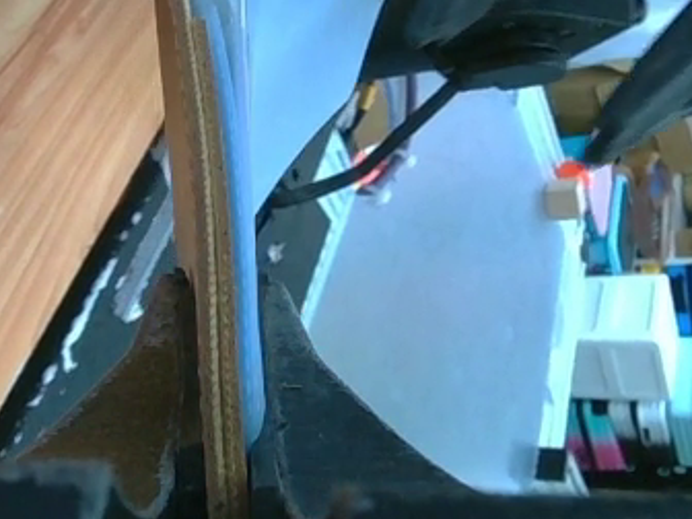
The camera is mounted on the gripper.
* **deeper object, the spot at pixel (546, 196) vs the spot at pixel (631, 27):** spot at pixel (546, 196)
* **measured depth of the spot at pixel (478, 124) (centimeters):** 69.6
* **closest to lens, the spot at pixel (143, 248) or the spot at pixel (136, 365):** spot at pixel (136, 365)
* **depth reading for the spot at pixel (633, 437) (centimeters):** 417.7
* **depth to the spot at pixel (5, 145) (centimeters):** 27.2
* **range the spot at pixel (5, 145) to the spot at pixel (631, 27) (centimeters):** 26.5
